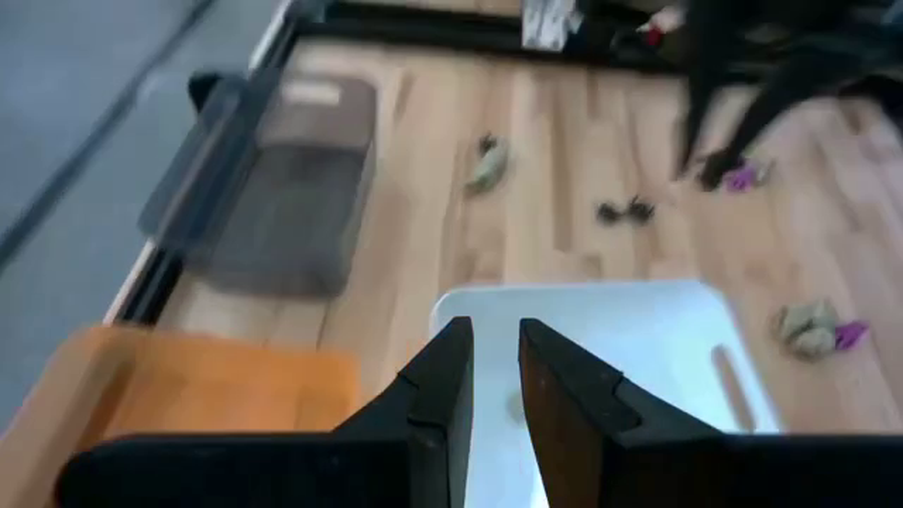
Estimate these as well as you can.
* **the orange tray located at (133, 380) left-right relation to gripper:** Left
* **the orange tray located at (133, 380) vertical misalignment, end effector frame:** Down 14.2 cm
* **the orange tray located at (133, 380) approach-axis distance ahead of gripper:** 18.4 cm
